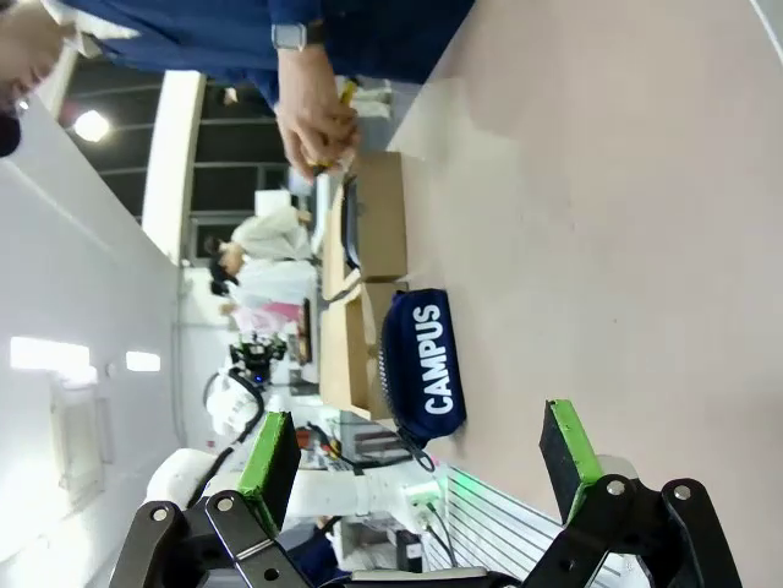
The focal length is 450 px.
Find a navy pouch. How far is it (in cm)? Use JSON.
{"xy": [417, 354], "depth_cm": 60.5}
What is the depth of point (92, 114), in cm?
382.8
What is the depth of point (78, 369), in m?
2.57
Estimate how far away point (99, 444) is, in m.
2.75
